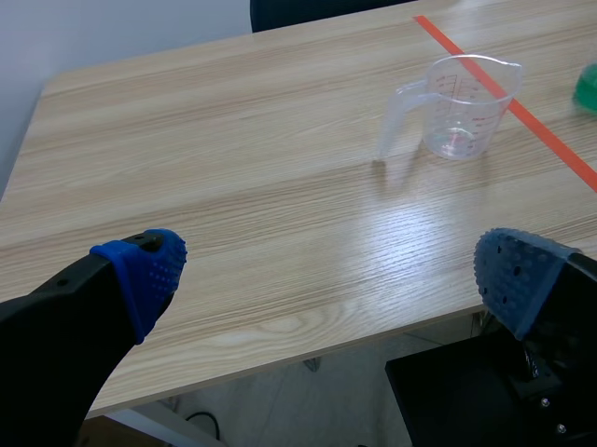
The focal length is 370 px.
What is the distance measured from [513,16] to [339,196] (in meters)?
0.513

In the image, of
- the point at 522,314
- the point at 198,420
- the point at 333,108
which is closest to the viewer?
the point at 522,314

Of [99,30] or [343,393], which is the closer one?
[99,30]

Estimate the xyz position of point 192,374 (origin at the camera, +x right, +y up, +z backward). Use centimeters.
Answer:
(-8.9, -11.8, -29.8)

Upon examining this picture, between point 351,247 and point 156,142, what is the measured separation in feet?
1.000

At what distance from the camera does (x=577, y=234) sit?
13.77 inches

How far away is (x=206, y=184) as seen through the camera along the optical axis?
43.2 centimetres

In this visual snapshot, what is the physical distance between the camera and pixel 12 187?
17.97 inches

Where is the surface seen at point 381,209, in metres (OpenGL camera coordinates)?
(0.085, 0.023, -0.388)

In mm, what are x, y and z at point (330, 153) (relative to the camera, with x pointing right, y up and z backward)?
(36, 95, -448)

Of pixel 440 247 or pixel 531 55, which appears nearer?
pixel 440 247

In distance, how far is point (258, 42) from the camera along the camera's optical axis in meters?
0.636

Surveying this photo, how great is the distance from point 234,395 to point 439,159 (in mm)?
869

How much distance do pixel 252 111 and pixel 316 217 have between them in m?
0.216

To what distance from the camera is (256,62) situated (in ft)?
1.951

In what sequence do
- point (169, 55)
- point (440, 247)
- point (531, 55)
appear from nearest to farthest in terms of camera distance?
point (440, 247) → point (531, 55) → point (169, 55)

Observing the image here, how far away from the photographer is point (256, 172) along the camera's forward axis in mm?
438

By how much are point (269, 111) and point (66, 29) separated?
0.411 metres

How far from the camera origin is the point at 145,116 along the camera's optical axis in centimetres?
52.7

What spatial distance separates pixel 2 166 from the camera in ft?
1.870

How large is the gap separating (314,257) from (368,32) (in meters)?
0.470

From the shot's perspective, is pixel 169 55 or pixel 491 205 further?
pixel 169 55

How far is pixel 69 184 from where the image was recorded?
0.450m
